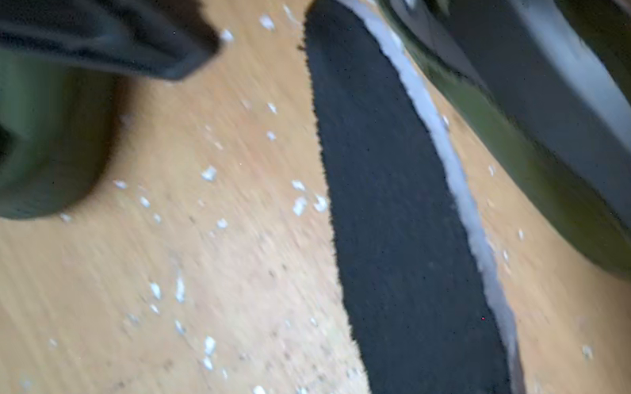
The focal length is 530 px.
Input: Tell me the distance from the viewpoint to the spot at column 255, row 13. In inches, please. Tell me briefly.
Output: 13.3 inches.
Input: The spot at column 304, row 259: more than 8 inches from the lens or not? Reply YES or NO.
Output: YES
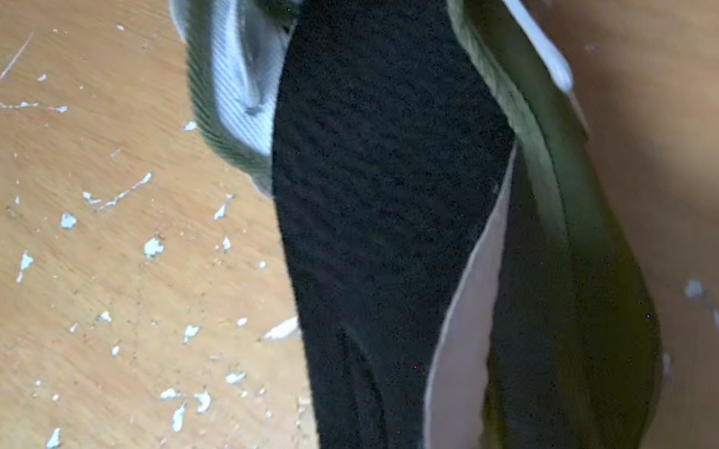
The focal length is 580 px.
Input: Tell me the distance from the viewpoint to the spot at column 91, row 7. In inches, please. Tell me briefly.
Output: 12.3 inches.
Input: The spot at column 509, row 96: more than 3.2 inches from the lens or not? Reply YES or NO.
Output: YES
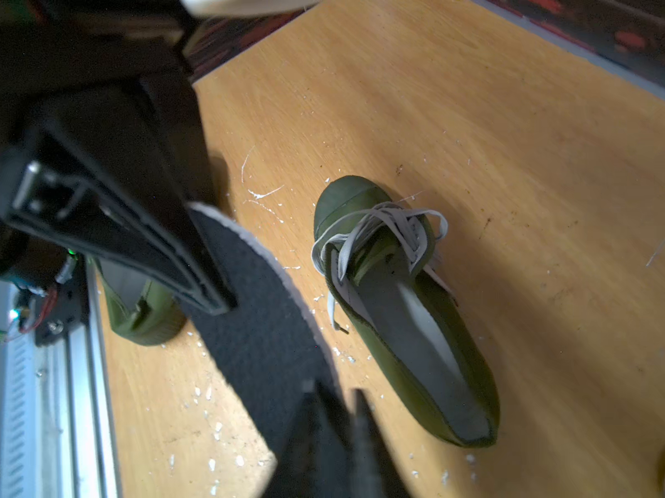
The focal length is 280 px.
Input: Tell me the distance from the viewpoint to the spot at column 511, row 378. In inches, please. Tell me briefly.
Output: 9.8 inches.
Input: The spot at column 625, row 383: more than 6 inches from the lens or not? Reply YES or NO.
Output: YES
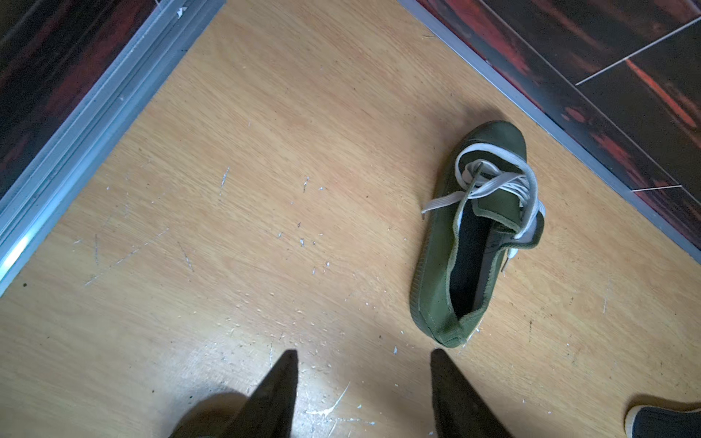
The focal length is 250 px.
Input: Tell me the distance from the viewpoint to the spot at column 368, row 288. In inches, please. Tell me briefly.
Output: 11.6 inches.
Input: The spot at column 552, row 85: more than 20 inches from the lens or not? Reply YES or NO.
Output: NO
